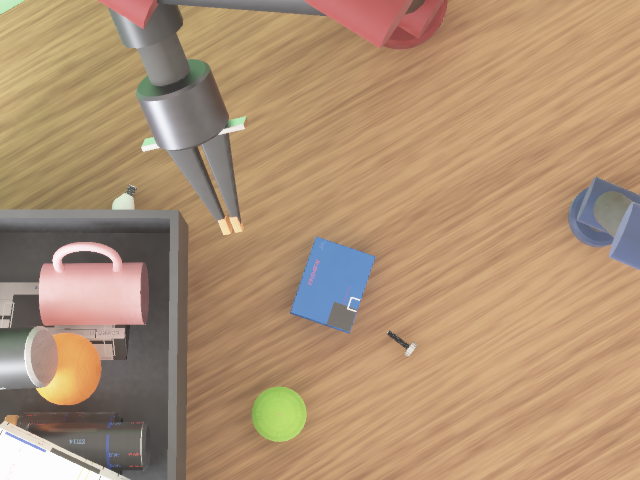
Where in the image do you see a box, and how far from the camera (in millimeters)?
(332, 285), 2269 millimeters

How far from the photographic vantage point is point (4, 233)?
229.9 centimetres

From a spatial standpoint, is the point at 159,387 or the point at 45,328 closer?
the point at 45,328

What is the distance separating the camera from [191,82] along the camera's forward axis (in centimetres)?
192.7

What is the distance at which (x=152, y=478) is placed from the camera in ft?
7.46

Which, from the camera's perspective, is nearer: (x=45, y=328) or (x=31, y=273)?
(x=45, y=328)

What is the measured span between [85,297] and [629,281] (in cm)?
63.1

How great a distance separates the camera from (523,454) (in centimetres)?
228.1

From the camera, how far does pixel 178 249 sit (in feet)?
7.00

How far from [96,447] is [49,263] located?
21.7 centimetres

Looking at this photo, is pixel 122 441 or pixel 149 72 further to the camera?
pixel 122 441

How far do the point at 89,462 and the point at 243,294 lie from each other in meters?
0.29

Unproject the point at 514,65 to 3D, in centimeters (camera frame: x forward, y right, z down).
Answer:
(232.3, 22.8, -20.5)

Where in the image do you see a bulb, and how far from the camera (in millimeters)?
[125,200], 2282 millimeters

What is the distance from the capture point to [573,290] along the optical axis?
2.30 metres

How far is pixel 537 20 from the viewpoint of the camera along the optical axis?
2.33 meters

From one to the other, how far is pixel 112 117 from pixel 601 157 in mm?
574

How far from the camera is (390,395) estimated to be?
7.501 feet

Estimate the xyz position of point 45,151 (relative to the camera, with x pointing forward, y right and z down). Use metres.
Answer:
(2.311, -0.321, -0.103)
